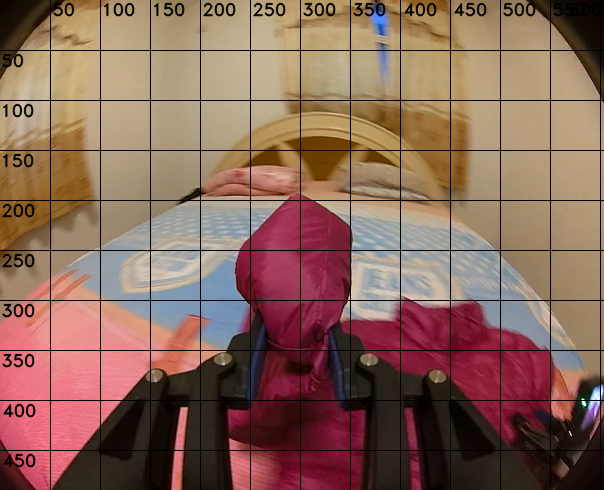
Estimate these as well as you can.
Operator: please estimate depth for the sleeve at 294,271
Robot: 10.2 centimetres
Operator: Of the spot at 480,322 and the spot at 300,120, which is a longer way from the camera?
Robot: the spot at 300,120
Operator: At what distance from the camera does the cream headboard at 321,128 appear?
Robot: 146.1 centimetres
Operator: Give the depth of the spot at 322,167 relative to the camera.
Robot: 158.3 centimetres
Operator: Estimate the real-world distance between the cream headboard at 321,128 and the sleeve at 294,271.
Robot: 165.4 centimetres
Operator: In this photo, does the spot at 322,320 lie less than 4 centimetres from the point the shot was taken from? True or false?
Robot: false
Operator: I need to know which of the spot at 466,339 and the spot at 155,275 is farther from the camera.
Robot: the spot at 155,275
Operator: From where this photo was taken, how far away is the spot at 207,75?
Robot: 144.9 centimetres
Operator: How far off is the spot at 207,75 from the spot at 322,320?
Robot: 226.0 centimetres
